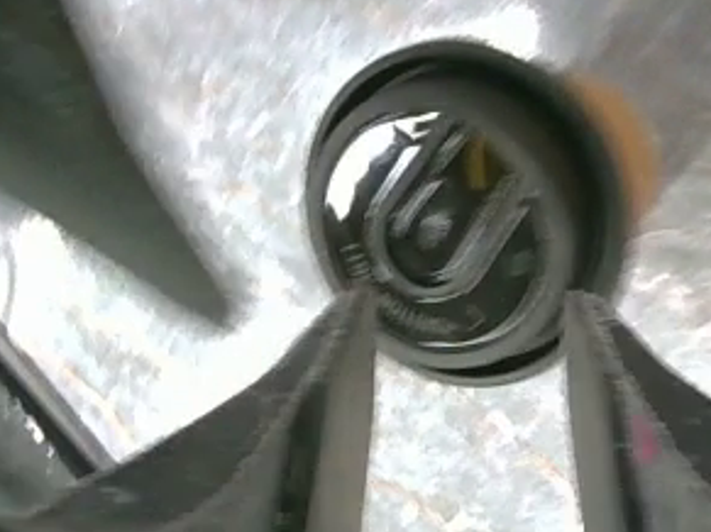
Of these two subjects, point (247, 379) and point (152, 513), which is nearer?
point (152, 513)

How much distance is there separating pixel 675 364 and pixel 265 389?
0.780 ft

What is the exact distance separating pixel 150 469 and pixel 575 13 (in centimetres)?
25.6

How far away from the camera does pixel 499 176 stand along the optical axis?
222mm

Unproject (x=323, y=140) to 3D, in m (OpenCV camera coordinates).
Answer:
(-0.008, -0.033, 0.251)

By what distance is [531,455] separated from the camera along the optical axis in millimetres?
351

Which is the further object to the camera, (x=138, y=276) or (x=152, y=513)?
(x=138, y=276)

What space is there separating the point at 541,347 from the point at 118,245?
0.335 feet

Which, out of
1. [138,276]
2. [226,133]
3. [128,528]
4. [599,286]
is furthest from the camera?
[226,133]

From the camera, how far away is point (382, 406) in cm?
38.0

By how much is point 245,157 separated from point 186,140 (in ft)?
0.097

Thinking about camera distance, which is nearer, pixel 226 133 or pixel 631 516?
pixel 631 516

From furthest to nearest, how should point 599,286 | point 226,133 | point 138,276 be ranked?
point 226,133, point 599,286, point 138,276

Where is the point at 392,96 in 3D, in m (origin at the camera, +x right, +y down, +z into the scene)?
(0.009, -0.042, 0.233)

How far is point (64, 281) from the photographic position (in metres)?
0.456

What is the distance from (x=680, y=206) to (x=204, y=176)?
0.639ft

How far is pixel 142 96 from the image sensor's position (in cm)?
40.9

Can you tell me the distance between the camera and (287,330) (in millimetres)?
397

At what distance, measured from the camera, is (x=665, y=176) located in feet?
0.990

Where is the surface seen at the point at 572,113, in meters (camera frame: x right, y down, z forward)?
(0.051, -0.036, 0.217)

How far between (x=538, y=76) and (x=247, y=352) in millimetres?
222

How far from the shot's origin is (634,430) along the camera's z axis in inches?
3.57

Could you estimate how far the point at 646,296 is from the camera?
1.033 feet
